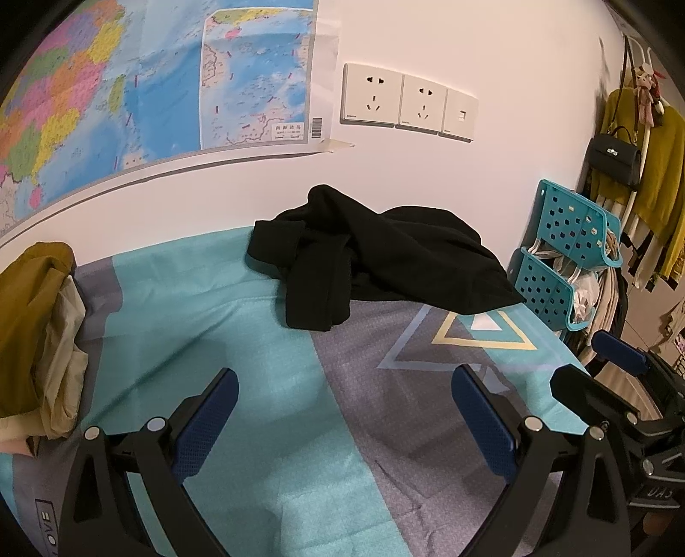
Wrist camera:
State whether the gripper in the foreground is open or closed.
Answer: The gripper is open.
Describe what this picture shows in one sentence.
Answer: Robot gripper fingers reach over a teal and grey bed cover with a crumpled black garment on it, with folded clothes at the left, a map and sockets on the wall, and baskets and hanging clothes at the right.
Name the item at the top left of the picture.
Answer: A colourful map on the wall.
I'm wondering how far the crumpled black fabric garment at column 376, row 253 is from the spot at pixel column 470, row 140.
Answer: About 310 millimetres apart.
